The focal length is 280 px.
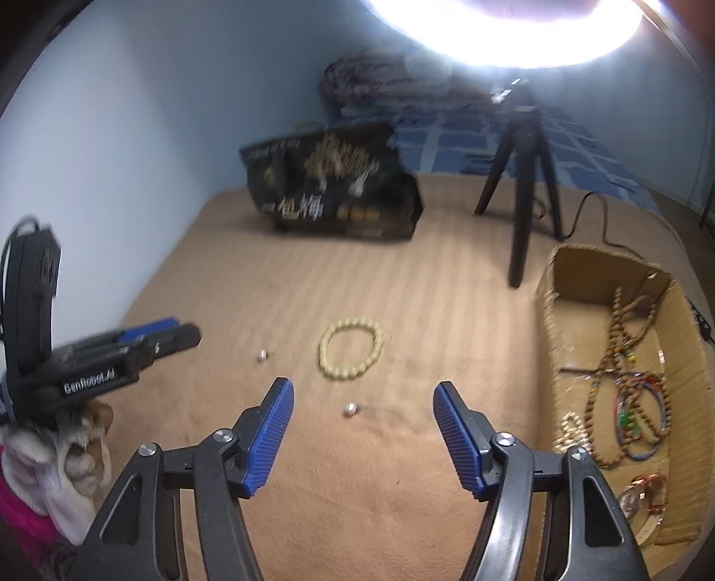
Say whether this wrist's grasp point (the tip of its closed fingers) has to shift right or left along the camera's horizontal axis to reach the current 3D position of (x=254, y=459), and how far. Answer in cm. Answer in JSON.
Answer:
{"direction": "left", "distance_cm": 3.2}

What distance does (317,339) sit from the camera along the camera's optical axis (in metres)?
0.261

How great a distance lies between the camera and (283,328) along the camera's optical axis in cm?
27.9

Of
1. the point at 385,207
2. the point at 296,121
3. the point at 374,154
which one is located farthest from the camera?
the point at 296,121

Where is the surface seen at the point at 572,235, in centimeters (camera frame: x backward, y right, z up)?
(-27.1, 27.8, 9.8)

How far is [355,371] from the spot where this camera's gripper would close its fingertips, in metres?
0.101

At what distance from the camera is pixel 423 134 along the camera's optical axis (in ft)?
1.954

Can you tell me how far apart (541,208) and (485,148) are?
290mm

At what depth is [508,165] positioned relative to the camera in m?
0.427

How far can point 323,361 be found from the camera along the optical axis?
0.792 ft

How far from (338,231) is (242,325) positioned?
0.170 m

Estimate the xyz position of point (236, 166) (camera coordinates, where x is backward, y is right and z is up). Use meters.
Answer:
(-0.589, -0.318, 0.374)

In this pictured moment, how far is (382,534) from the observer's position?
144mm

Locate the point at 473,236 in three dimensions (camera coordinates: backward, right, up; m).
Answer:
(-0.304, 0.138, 0.089)

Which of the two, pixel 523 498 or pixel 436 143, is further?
pixel 436 143

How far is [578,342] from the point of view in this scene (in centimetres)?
18.5

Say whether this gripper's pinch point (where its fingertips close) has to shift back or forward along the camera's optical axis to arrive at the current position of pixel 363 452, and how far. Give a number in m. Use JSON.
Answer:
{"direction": "forward", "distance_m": 0.058}

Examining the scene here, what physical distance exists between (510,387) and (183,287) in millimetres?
453

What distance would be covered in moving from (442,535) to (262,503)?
13.9 centimetres

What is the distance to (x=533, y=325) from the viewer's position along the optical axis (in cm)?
21.6

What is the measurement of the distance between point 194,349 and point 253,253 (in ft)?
0.547

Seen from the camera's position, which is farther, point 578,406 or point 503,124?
point 503,124

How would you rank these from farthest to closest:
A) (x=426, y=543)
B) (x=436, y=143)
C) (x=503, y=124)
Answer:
(x=503, y=124) → (x=436, y=143) → (x=426, y=543)

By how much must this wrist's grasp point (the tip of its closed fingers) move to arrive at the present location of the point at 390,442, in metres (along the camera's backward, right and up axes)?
(-0.058, 0.022, -0.061)

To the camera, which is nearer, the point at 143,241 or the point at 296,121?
the point at 143,241

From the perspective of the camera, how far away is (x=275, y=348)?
26.5cm

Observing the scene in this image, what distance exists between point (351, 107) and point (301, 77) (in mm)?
230
